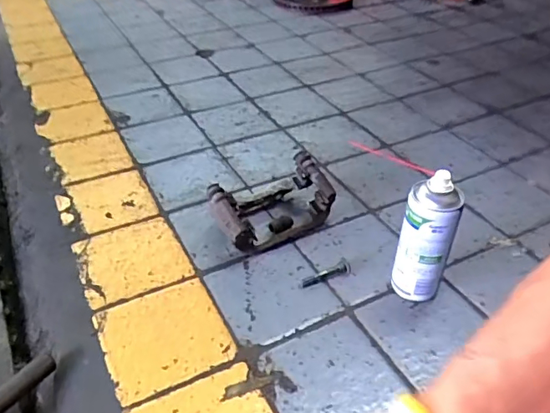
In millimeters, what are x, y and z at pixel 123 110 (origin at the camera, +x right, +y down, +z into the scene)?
(-334, -211, 1098)

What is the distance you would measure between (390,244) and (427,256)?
0.15m

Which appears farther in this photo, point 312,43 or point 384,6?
point 384,6

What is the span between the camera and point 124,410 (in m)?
0.56

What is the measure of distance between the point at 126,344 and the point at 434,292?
0.41m

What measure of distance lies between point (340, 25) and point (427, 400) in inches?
55.54

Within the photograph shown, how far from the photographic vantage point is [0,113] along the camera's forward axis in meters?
1.16

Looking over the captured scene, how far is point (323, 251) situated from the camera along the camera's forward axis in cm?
75.7

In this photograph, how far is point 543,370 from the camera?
26.3cm

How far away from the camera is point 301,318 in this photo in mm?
659

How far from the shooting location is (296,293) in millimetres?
690

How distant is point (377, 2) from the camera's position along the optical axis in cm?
171.4

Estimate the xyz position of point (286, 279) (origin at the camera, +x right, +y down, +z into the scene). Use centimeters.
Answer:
(1.6, 10.5, 71.2)

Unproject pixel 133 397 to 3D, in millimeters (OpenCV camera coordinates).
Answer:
(-161, 216, 565)

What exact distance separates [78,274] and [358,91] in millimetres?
769

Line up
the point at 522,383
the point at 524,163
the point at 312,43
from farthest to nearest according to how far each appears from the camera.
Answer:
the point at 312,43, the point at 524,163, the point at 522,383

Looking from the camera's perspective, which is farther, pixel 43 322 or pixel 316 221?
pixel 316 221

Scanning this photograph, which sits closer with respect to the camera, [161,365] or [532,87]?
[161,365]

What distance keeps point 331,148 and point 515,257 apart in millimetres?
391

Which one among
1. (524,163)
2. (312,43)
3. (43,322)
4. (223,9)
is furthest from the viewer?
(223,9)

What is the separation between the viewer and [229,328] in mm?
647

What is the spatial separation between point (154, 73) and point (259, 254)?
0.70m

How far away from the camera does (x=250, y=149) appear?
98.8cm
